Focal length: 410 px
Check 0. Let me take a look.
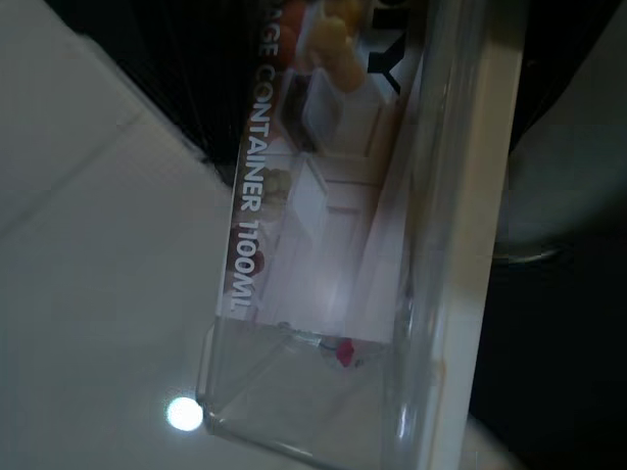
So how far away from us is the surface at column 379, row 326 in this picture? approx. 3.6 inches
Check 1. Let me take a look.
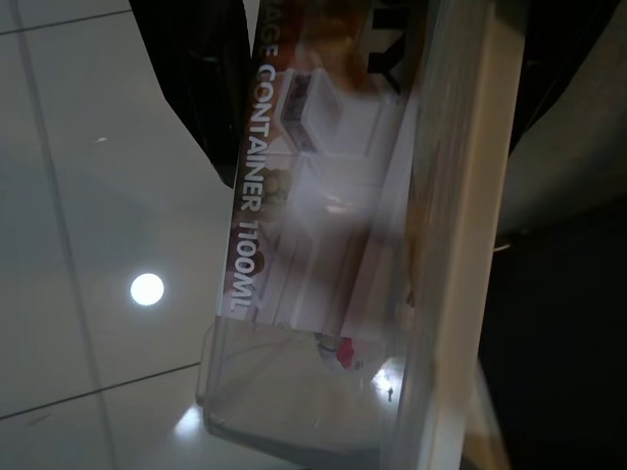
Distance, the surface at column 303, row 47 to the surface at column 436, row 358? approx. 2.5 inches
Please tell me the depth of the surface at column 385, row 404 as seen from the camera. approx. 3.5 inches
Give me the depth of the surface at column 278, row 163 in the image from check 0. approx. 3.5 inches
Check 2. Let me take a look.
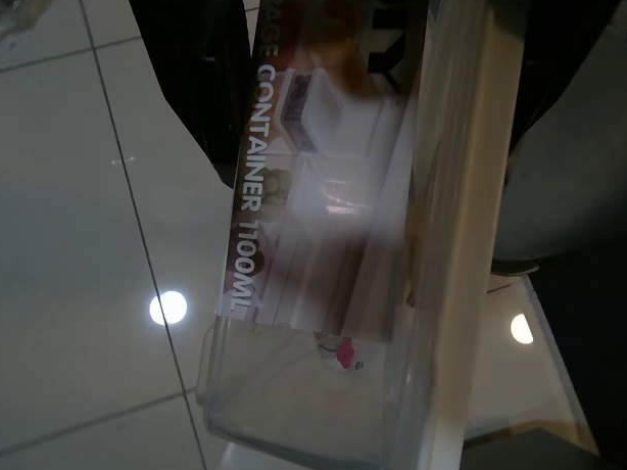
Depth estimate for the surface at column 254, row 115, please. approx. 3.2 inches
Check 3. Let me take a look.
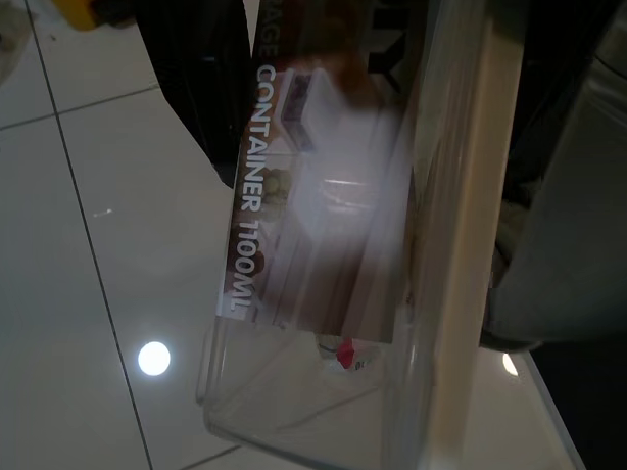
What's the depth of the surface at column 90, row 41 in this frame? approx. 34.2 inches
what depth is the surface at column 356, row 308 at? approx. 3.6 inches
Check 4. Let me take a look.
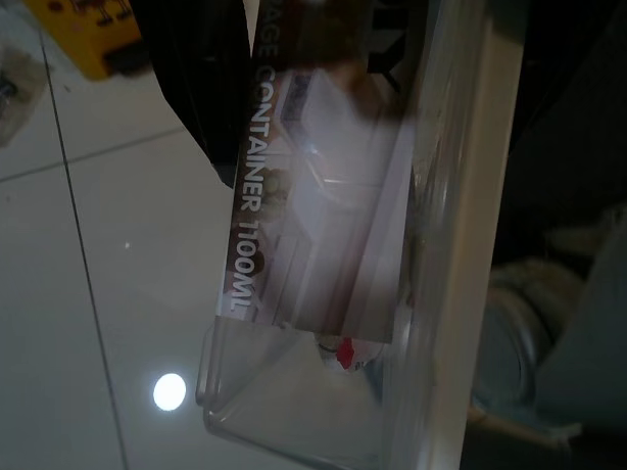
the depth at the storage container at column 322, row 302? approx. 3.3 inches
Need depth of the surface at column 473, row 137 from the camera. approx. 2.6 inches
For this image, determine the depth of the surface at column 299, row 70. approx. 3.2 inches
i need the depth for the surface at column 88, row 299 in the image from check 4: approx. 26.2 inches
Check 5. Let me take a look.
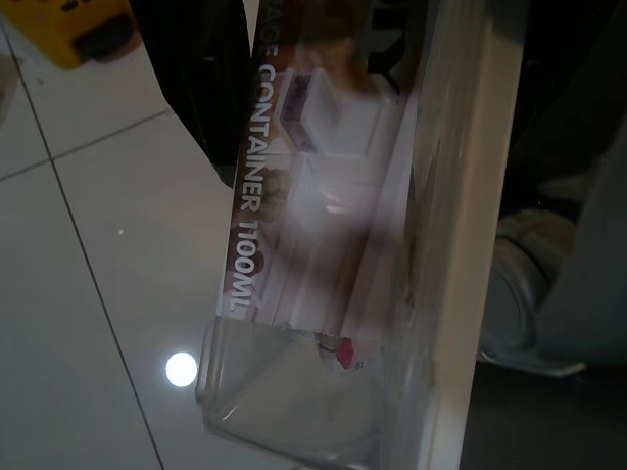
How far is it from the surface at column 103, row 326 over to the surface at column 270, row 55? approx. 27.3 inches
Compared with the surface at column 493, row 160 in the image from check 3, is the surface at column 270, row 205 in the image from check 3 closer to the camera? no
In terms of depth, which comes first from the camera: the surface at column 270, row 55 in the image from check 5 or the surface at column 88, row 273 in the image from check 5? the surface at column 270, row 55 in the image from check 5
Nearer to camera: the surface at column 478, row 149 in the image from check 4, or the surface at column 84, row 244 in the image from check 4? the surface at column 478, row 149 in the image from check 4
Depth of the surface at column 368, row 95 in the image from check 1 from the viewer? approx. 3.2 inches
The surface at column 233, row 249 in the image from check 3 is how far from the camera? approx. 3.7 inches
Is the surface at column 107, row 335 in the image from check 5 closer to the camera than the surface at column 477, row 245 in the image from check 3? no
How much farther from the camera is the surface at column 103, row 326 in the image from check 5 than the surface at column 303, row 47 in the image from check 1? 23.1 inches
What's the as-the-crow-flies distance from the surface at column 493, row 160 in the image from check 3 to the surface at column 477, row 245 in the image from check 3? approx. 0.5 inches
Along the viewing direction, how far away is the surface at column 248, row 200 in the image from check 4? approx. 3.3 inches
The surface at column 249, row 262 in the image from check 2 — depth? approx. 3.4 inches
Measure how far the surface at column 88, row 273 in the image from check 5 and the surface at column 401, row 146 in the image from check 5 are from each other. approx. 28.5 inches
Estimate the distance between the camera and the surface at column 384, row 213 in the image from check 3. approx. 3.4 inches
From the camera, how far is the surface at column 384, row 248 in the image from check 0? approx. 3.4 inches
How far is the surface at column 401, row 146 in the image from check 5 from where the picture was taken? approx. 3.3 inches
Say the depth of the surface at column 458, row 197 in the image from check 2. approx. 2.5 inches
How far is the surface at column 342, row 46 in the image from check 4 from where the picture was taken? approx. 3.1 inches
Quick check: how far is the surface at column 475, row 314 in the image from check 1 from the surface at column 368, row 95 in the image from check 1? approx. 1.8 inches
